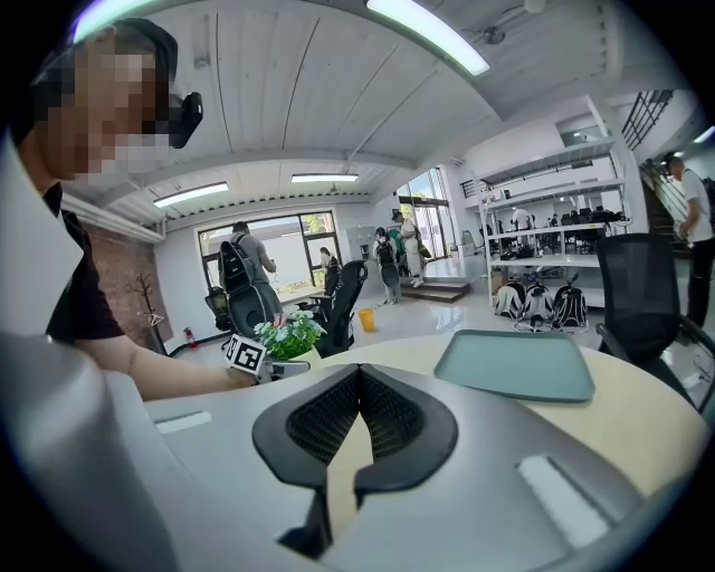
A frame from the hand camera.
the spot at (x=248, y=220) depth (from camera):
360 centimetres
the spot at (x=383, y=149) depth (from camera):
252 centimetres
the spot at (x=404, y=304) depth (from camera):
323 centimetres
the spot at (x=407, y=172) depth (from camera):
333 centimetres
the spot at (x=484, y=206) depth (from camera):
188 centimetres
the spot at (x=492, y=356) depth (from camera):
33 centimetres
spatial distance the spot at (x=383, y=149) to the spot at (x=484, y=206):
194 centimetres
